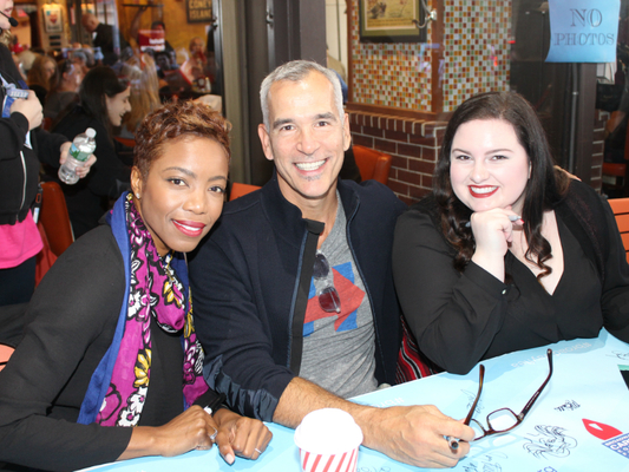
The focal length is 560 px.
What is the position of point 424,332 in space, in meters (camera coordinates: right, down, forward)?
(0.32, 0.28, 1.62)

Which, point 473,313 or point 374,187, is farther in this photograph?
point 374,187

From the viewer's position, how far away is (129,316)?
4.71 feet

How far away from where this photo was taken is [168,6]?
10.9 feet

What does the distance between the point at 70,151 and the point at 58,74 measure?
94 centimetres

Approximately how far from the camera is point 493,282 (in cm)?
156

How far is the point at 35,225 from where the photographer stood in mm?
2525

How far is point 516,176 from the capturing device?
1.76 metres

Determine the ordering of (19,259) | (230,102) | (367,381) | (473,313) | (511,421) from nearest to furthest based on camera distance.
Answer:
(511,421) < (473,313) < (367,381) < (19,259) < (230,102)

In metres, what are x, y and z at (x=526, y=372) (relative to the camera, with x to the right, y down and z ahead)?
(0.57, 0.36, 1.50)

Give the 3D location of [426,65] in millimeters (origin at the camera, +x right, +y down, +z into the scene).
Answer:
(768, -1168, 3845)

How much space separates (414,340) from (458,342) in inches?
19.2

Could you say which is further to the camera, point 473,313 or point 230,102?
point 230,102

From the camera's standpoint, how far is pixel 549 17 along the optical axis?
3.49 meters

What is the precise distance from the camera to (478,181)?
174 cm

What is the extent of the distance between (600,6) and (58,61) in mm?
3251

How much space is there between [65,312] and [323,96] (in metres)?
1.02

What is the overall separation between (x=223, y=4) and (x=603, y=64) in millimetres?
2406

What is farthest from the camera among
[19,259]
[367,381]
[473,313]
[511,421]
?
[19,259]

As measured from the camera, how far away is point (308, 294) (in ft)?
5.97

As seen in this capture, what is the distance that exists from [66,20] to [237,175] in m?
1.31

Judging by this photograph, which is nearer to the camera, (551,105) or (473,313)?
(473,313)

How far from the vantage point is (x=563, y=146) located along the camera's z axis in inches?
147
